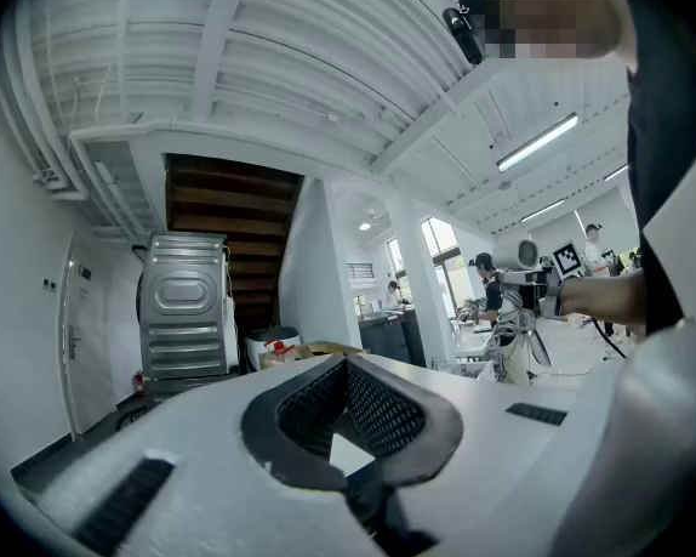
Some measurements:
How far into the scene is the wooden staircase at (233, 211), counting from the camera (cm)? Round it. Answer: Approximately 157 centimetres.
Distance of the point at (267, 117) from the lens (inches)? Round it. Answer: It's roughly 41 inches from the lens.
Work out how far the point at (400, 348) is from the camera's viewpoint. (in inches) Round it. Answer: Its depth is about 66 inches.
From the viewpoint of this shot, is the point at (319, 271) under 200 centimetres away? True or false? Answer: true
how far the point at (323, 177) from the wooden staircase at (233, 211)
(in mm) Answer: Roughly 960 millimetres in a straight line.
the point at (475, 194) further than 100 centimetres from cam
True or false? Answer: true
